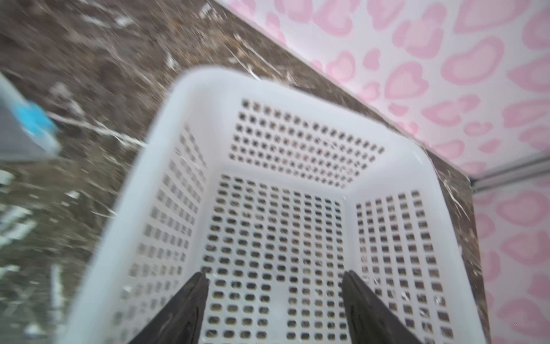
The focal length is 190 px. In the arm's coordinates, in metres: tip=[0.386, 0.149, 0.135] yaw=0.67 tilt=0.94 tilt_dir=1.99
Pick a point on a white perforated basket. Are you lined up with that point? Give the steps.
White perforated basket: pixel (276, 192)
Spot straight below the gripper: (234, 275)
Error right in the picture: about 0.046 m
Error up in the picture: about 0.087 m
Picture right, in the arm's axes = (cos(yaw), sin(yaw)) = (cos(0.67), sin(0.67)) = (0.784, 0.621)
Picture up, in the arm's axes = (-sin(yaw), cos(yaw)) = (-0.621, 0.784)
Move = error right * picture right + error up * picture up = 0.046 * (0.784, 0.621) + 0.087 * (-0.621, 0.784) = (-0.018, 0.097) m
Goal = tip + move = (0.386, 0.149) + (-0.018, 0.097) = (0.368, 0.246) m
Distance to move = sqrt((-0.018)^2 + 0.097^2) = 0.099 m
Lined up (within 0.02 m)? 0.099 >= 0.02, so no
